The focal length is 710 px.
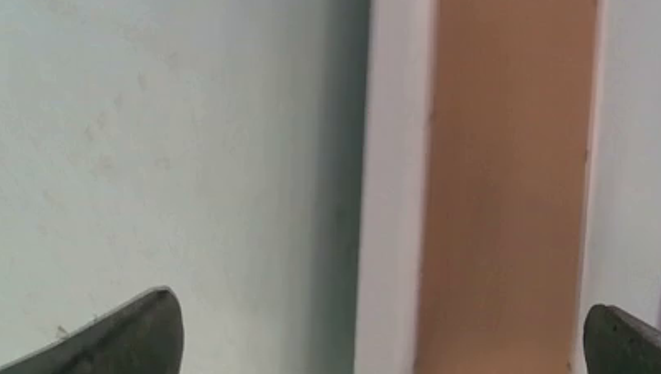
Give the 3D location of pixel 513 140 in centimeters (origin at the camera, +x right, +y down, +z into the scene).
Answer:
(13.2, -3.3, 50.4)

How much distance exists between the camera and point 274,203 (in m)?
0.38

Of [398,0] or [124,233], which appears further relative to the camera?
[398,0]

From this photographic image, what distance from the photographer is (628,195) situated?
0.75 m

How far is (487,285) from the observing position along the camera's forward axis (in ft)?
1.57

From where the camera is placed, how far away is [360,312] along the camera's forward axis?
0.35m

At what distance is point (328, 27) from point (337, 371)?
0.663 ft

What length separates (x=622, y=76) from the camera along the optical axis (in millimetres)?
712

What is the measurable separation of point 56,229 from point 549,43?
0.40 metres

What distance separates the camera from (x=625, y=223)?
746mm

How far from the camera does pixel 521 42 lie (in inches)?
19.69

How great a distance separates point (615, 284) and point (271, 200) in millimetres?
500

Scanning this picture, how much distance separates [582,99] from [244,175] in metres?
0.39

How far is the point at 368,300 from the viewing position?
0.35m

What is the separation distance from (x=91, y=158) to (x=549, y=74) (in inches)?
14.91

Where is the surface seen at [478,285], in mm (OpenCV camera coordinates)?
(101, 67, 469)

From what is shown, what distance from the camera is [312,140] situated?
399 mm

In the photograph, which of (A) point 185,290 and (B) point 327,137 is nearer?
(A) point 185,290

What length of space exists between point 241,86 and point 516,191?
0.24 m

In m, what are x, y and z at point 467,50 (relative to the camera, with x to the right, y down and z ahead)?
(0.082, -0.081, 0.421)

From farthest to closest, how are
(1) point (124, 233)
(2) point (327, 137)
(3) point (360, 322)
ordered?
(2) point (327, 137) → (3) point (360, 322) → (1) point (124, 233)

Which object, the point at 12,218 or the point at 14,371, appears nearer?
the point at 14,371

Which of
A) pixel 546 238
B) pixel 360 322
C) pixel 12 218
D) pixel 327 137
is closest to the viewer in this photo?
pixel 12 218
